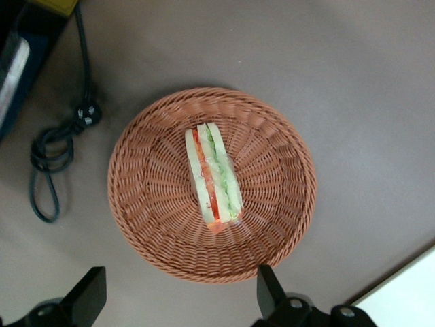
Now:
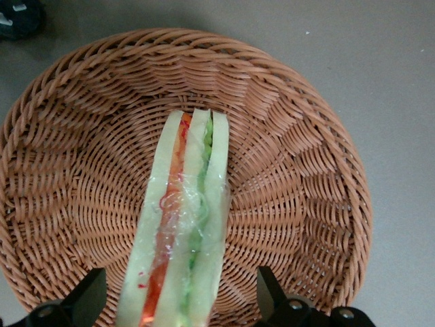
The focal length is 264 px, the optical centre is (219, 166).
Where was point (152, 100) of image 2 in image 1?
[172, 129]
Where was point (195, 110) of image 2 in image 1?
[197, 126]
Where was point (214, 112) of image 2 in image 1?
[207, 123]
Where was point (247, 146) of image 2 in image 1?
[231, 134]
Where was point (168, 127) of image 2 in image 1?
[187, 139]
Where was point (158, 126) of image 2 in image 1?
[181, 142]
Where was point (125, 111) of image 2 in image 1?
[160, 140]
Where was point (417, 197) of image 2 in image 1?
[338, 124]
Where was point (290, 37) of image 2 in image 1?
[231, 67]
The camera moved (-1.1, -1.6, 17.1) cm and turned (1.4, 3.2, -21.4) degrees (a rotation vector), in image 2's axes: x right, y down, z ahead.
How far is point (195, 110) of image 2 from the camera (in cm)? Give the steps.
Match in image 1: (197, 126)
Lens distortion: small
Without the rotation = (197, 126) rotated by (-1.4, -3.2, 21.4) degrees = (198, 124)
Parallax in y = 124 - 110 = 14 px
Pixels from centre = 124 - 166 = -42 px
Depth = (focal length * move down - pixels from centre * move ahead) / parallax = (264 * (-1.6) - (-42) * 17.1) / 14 = (-422.4 - (-718.2)) / 14 = 295.8 / 14 = 21.1 cm
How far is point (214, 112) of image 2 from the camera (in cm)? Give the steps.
Match in image 1: (207, 123)
Lens distortion: small
Without the rotation = (207, 123) rotated by (-1.4, -3.2, 21.4) degrees = (208, 125)
Parallax in y = 125 - 112 = 13 px
Pixels from centre = 125 - 166 = -41 px
Depth = (focal length * move down - pixels from centre * move ahead) / parallax = (264 * (-1.6) - (-41) * 17.1) / 13 = (-422.4 - (-701.1)) / 13 = 278.7 / 13 = 21.4 cm
